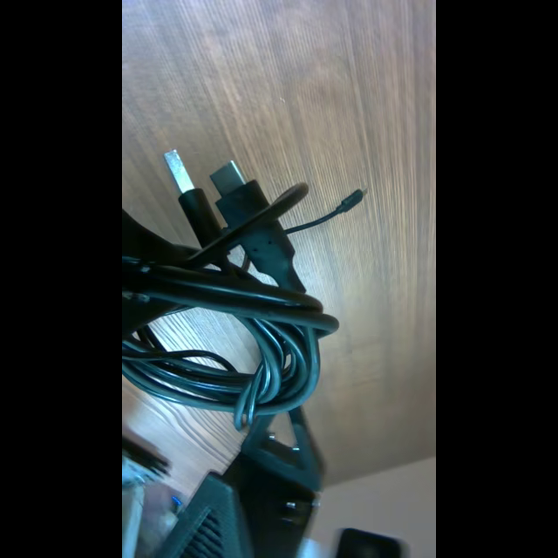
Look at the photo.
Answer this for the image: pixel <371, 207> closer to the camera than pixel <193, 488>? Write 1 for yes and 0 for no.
1
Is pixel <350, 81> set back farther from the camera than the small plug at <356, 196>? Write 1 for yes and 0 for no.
0
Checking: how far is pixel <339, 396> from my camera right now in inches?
19.1 inches.
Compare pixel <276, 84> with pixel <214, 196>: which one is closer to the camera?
Pixel <276, 84>.
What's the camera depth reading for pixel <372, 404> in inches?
20.5 inches.
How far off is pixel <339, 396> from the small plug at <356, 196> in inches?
14.0 inches.
